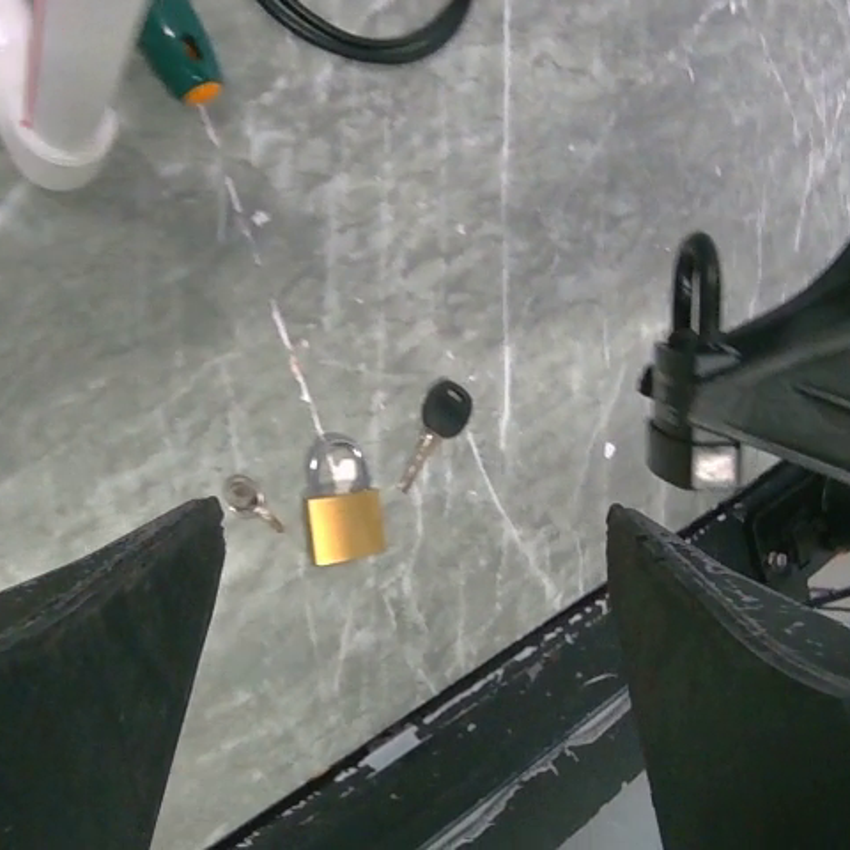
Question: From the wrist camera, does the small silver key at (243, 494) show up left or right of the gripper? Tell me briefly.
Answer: My answer: left.

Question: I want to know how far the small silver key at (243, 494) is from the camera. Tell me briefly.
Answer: Approximately 34.6 cm.

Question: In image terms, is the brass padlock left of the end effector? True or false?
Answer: true

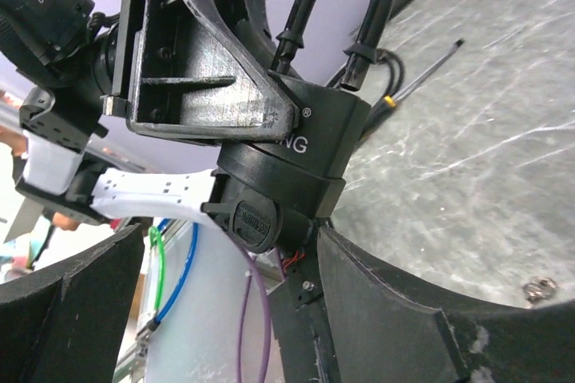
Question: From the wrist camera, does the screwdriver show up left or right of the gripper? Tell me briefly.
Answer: My answer: right.

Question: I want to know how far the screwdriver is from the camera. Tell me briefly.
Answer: Approximately 43.9 cm.

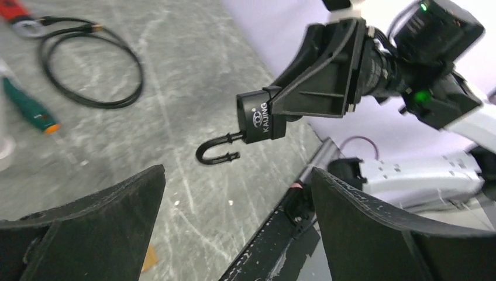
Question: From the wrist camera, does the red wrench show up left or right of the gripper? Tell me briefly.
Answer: My answer: left.

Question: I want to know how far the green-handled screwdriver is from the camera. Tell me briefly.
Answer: Approximately 30.7 cm.

